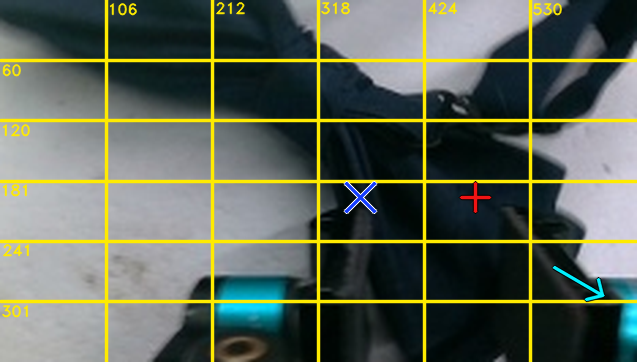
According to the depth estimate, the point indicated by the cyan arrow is 67 mm from the camera.
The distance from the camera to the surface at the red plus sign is 99 mm.
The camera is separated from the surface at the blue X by 94 mm.
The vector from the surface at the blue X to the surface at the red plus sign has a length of 21 mm.
